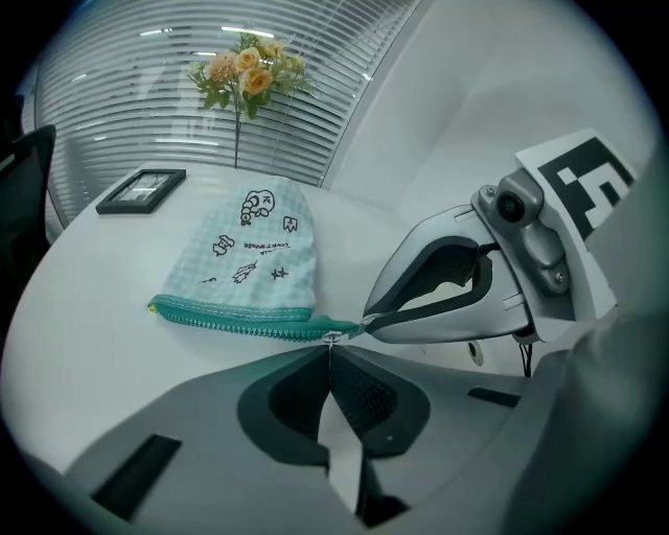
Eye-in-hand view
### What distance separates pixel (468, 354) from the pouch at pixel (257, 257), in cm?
About 39.3 cm.

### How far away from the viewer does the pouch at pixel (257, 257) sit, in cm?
About 15.1 cm.

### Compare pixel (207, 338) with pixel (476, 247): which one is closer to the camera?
Pixel (476, 247).

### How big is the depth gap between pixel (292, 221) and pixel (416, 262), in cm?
About 9.0 cm.

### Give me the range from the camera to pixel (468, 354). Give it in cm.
About 22.9 cm.

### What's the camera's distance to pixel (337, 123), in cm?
About 33.9 cm.

